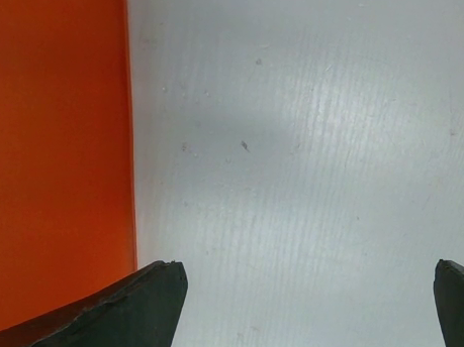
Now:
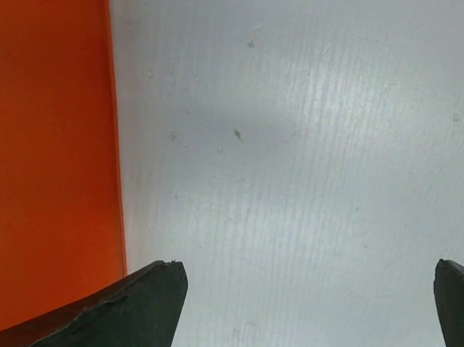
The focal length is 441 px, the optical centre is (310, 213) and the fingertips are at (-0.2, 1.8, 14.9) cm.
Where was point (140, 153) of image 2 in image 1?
[153, 162]
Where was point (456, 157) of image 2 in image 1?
[453, 170]
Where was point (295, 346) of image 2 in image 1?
out of view
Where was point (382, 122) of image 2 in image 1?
[382, 135]
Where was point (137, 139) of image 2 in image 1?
[150, 150]
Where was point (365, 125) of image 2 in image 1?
[366, 138]
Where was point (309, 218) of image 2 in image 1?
[312, 226]
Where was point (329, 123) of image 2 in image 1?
[331, 136]
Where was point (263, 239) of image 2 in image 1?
[267, 246]
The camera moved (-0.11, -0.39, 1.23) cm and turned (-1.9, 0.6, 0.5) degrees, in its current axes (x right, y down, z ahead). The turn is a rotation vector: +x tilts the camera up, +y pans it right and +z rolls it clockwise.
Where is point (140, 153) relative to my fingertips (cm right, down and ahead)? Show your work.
Match in image 1: (153, 162)
Lens distortion: small
Corrected for the turn = (153, 162) rotated by (1.9, -0.6, -0.5) degrees = (147, 148)
Disparity in x = 147 - 140 = 7 px, too small to triangulate
Estimated depth ≈ 23.3 cm
Right of the camera = (x - centre x) * depth / focal length = (140 - 310) * 23.3 / 441 = -9.0 cm
Down from the camera = (y - centre y) * depth / focal length = (153 - 213) * 23.3 / 441 = -3.2 cm
From the fingertips = (right, down, depth) - fingertips = (-9.0, -3.2, 23.3) - (-0.2, 1.8, 14.9) = (-8.8, -5.0, 8.4) cm
Is that point where the fingertips would close? no
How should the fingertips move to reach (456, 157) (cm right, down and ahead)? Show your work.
Match in image 1: (453, 170)
Lens distortion: small
Corrected for the turn = (453, 170) rotated by (1.9, -0.6, -0.5) degrees = (448, 154)
Disparity in x = 448 - 456 = -8 px, too small to triangulate
Estimated depth ≈ 27.6 cm
Right of the camera = (x - centre x) * depth / focal length = (456 - 310) * 27.6 / 441 = 9.1 cm
Down from the camera = (y - centre y) * depth / focal length = (157 - 213) * 27.6 / 441 = -3.5 cm
From the fingertips = (right, down, depth) - fingertips = (9.1, -3.5, 27.6) - (-0.2, 1.8, 14.9) = (9.3, -5.3, 12.7) cm
Is that point where the fingertips would close? no
